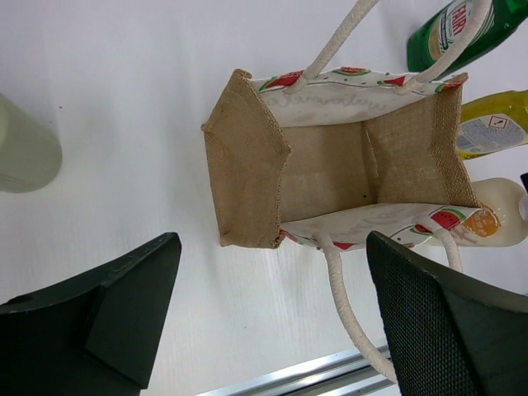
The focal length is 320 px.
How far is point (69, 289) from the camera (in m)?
0.08
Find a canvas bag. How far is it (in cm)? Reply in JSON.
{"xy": [262, 183], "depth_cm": 26.2}
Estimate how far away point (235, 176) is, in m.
0.32
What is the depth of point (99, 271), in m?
0.10
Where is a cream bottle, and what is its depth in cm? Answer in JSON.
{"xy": [499, 224], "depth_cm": 34.8}
